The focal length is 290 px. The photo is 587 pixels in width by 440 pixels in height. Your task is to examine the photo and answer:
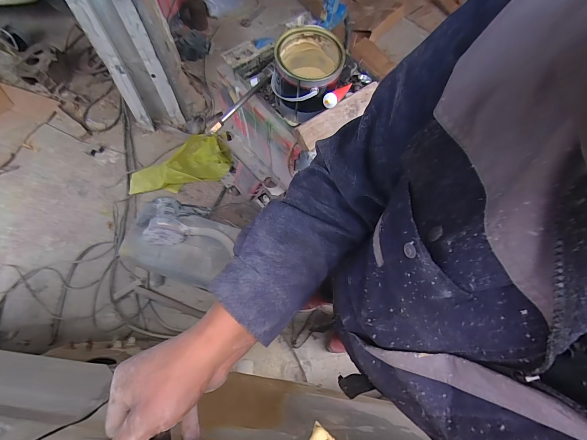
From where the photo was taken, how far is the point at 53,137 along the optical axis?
1.811 meters

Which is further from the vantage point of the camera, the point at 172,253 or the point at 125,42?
the point at 125,42

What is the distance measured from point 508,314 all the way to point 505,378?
0.040m

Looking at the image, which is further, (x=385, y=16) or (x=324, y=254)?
(x=385, y=16)

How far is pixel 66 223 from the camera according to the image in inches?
63.07

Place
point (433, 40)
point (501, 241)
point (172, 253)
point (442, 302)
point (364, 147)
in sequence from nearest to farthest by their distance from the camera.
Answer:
point (501, 241), point (442, 302), point (433, 40), point (364, 147), point (172, 253)

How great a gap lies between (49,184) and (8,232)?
319mm

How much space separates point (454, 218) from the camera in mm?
228

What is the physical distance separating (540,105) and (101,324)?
1699mm

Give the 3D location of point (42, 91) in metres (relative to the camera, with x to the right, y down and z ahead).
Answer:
(-1.658, -0.849, 1.935)

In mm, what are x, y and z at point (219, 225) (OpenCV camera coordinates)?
(-303, 21, 1199)

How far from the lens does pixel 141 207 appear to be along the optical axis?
1.600m

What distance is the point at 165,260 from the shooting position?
44.83 inches

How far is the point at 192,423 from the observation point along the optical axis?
30.9cm

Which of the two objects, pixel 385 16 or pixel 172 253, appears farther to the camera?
pixel 385 16

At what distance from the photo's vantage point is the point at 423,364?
0.252 metres

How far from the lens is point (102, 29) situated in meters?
1.347

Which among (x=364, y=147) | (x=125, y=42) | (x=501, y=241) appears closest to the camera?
(x=501, y=241)

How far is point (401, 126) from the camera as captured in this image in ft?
0.891

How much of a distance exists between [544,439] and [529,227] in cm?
13.9

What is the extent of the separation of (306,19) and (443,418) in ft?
3.379

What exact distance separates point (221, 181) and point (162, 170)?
0.320 meters

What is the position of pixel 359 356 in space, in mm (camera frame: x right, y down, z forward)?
(78, 161, 345)
